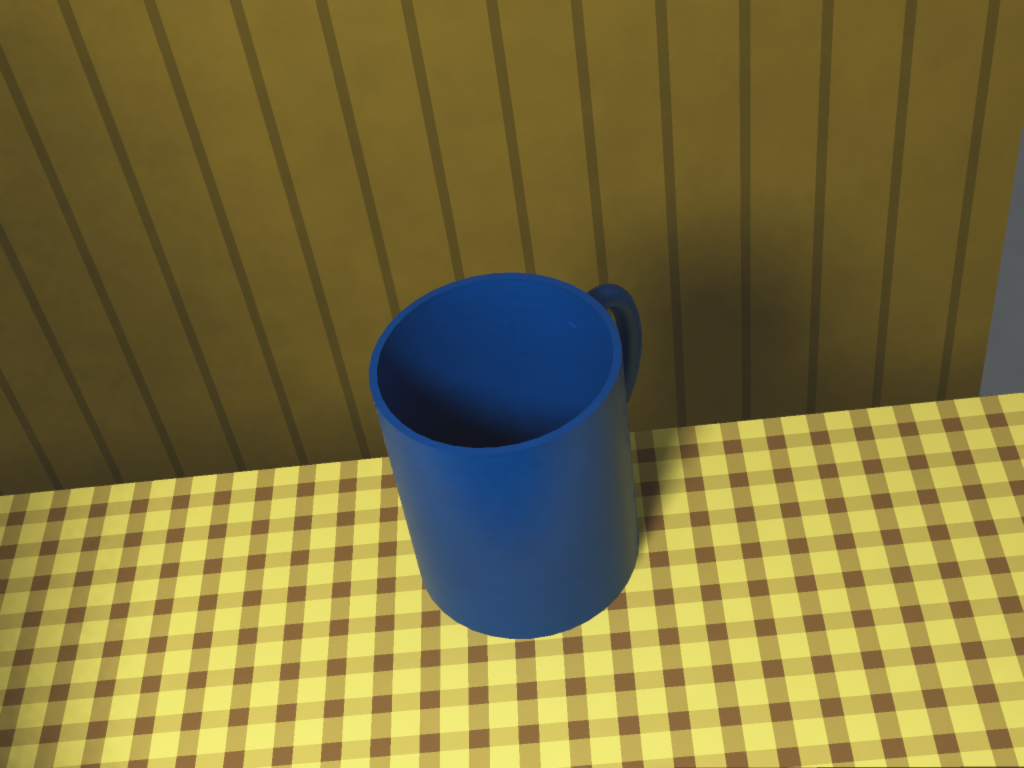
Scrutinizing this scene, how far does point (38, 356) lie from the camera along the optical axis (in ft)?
3.43

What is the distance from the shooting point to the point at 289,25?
86.0 cm

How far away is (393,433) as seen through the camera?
514 millimetres

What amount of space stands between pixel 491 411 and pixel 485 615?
8.8 cm

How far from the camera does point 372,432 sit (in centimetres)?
111.4

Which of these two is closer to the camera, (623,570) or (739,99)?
(623,570)

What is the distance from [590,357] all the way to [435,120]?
0.39m

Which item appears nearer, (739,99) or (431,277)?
(739,99)

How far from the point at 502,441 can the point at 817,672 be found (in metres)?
0.16

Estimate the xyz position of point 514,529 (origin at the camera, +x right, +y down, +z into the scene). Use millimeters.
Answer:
(1, 52, 525)

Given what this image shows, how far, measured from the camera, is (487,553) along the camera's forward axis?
0.54m

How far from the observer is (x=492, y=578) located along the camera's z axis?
0.55 meters

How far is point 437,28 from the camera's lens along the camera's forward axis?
0.86 meters

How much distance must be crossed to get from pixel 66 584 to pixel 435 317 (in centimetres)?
20.2

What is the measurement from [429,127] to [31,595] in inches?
16.34

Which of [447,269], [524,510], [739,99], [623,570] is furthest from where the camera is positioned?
[447,269]

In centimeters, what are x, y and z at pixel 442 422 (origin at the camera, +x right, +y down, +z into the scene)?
(-2.8, 1.6, 59.7)

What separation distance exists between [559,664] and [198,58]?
18.81 inches

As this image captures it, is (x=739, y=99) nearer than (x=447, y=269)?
Yes

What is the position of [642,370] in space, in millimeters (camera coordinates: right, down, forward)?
(95, -10, 1075)

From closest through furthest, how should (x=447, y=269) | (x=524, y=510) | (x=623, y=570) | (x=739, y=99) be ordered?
(x=524, y=510) < (x=623, y=570) < (x=739, y=99) < (x=447, y=269)

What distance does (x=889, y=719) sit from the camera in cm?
53.2

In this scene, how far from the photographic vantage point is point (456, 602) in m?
0.57
